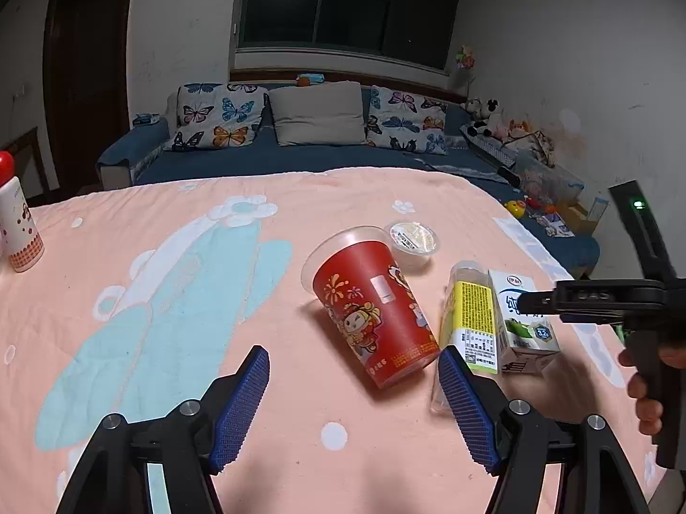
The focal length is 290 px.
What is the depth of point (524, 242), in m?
0.457
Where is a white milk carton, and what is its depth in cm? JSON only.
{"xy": [523, 323], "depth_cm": 24.1}
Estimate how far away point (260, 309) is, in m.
0.275
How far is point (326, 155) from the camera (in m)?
1.538
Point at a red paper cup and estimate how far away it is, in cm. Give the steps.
Position in the image: (376, 313)
Opposite edges: (340, 331), (411, 291)
Span in pixels = √((411 − 340)² + (331 − 291)²) = 81 px
True span ≈ 6.3 cm
Distance from the camera = focal length × true span ÷ span in pixels = 290 × 6.3 ÷ 81 = 22.6 cm
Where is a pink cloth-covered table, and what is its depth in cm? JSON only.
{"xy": [163, 294], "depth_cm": 26.8}
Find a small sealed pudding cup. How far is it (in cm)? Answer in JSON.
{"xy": [412, 242], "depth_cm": 33.5}
